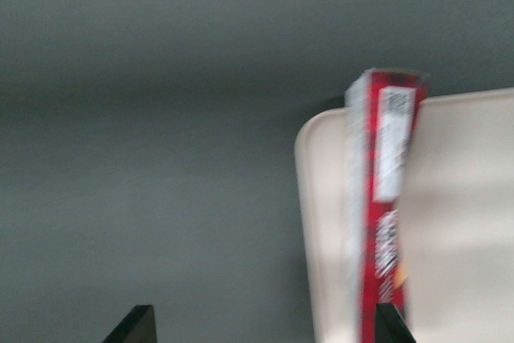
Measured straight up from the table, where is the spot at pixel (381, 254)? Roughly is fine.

Around 0.06m.

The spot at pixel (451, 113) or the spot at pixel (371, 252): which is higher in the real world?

The spot at pixel (371, 252).

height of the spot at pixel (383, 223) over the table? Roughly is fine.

Around 0.07m.

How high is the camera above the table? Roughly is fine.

Around 0.37m.

